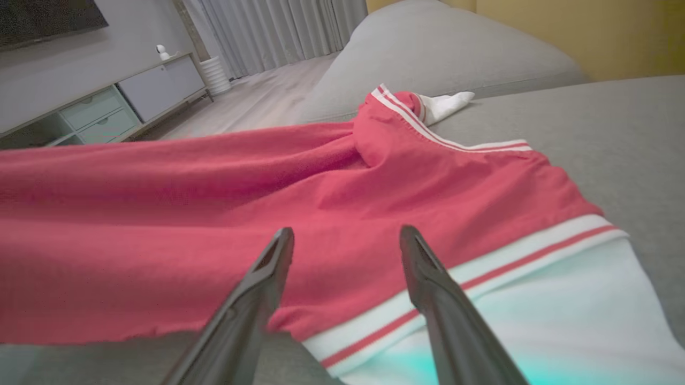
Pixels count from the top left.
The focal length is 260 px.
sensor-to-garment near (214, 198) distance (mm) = 203
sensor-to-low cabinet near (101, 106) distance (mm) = 1699
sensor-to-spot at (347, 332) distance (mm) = 123
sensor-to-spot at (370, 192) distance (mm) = 180
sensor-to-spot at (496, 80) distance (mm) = 438
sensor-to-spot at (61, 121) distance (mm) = 1505
